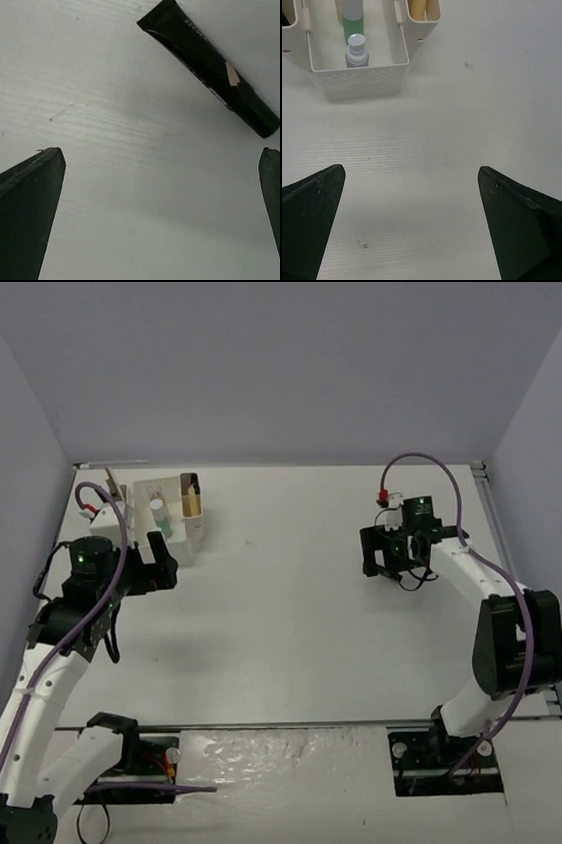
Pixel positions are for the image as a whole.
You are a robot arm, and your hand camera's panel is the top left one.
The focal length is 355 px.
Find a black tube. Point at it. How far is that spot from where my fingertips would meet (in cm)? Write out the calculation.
Where the fingertips would meet: at (159, 153), depth ≈ 14.9 cm
Black tube: at (209, 66), depth ≈ 20.0 cm
Forward = object depth - fingertip depth = 20.0 - 14.9 = 5.1 cm
Right of the fingertips ≈ 2.8 cm
Down from the fingertips ≈ -4.2 cm
Distance = √(forward² + right² + down²) = √(5.1² + 2.8² + (-4.2)²) = 7.2 cm
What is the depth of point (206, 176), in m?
0.226
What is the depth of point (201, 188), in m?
0.228
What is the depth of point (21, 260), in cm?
10.6
